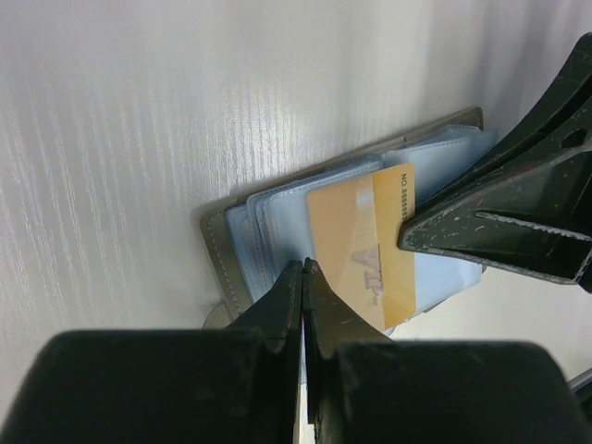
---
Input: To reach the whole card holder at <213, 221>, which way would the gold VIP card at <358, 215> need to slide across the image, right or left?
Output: left
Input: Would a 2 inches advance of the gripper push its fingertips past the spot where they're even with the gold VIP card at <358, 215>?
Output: yes
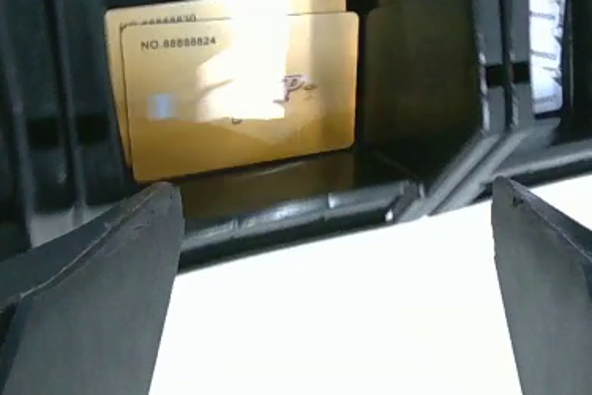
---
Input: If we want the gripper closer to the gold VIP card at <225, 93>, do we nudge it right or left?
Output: left
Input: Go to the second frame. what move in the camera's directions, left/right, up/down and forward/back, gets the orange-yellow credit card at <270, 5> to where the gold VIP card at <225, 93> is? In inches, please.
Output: 0.6 inches to the left, 1.2 inches down, 0.2 inches back
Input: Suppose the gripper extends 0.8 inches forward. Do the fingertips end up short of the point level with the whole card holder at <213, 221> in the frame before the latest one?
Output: no
